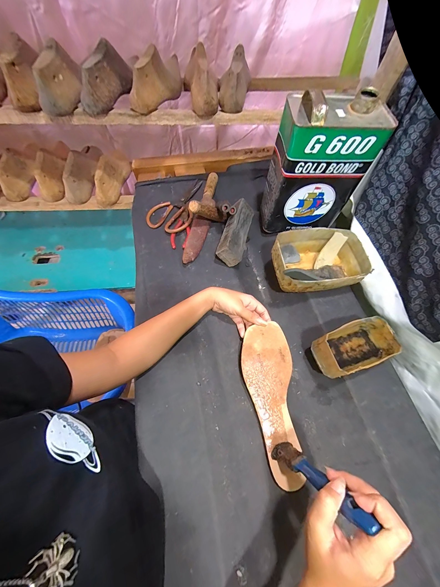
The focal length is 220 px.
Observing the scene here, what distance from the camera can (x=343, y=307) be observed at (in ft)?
1.509

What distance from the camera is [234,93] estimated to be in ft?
1.394

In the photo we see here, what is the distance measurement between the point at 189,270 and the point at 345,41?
848mm

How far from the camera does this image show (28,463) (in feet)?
0.532

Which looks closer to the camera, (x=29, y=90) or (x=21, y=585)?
(x=21, y=585)

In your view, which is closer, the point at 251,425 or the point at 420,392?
the point at 251,425

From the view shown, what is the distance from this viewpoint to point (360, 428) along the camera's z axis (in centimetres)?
37.0

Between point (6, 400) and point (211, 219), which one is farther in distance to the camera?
point (211, 219)

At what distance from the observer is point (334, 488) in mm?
212

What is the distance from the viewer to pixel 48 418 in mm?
192

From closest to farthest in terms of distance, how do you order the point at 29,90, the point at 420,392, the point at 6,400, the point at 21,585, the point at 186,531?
the point at 21,585 < the point at 6,400 < the point at 186,531 < the point at 29,90 < the point at 420,392

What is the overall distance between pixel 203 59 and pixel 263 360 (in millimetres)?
553

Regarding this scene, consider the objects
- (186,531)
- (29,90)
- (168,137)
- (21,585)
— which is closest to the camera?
(21,585)

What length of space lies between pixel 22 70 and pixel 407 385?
1107 mm

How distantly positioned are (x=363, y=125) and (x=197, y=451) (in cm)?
56.8

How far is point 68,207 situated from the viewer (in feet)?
1.998

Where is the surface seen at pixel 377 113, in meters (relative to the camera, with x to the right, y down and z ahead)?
(0.261, -0.299, 0.365)

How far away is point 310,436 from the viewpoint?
0.377 metres

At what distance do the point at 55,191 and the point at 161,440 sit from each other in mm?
643

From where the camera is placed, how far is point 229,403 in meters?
0.374

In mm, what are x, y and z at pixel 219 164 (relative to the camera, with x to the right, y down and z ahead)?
(0, -386, 657)

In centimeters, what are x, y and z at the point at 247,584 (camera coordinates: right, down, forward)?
(3.4, 36.8, 27.8)

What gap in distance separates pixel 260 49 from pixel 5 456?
1.119 m
